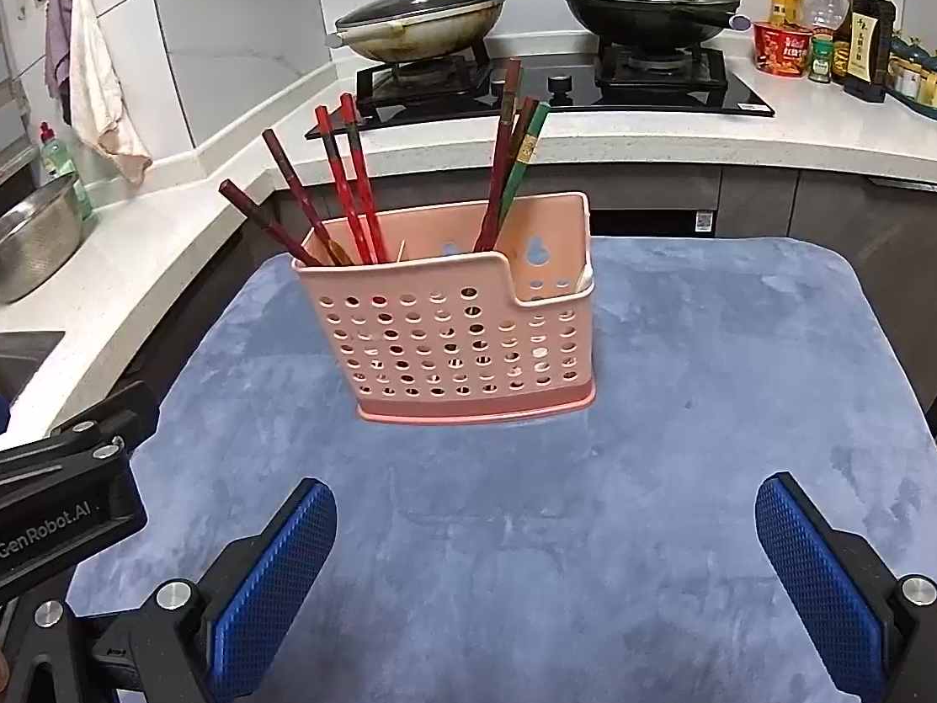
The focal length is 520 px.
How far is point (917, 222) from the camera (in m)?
0.688
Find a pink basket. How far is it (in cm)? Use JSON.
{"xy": [433, 337], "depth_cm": 32.6}
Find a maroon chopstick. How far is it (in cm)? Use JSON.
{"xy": [279, 234], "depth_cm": 27.1}
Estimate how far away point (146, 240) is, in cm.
56.0
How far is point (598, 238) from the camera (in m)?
0.552
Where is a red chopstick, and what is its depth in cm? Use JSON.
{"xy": [344, 101], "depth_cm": 29.5}
